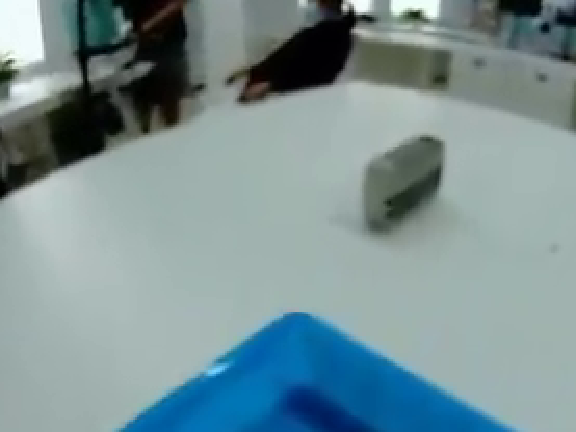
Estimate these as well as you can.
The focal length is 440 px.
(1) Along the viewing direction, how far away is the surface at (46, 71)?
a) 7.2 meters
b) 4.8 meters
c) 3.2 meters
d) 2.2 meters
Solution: c)
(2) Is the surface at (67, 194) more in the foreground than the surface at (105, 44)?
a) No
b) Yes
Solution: b)
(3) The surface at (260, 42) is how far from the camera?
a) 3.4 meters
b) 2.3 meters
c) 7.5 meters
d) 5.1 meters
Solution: a)
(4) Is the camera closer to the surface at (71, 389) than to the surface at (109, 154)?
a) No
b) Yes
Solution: b)
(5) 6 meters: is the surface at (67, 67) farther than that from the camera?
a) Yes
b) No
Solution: b)
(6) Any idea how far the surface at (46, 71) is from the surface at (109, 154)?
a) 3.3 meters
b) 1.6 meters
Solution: a)
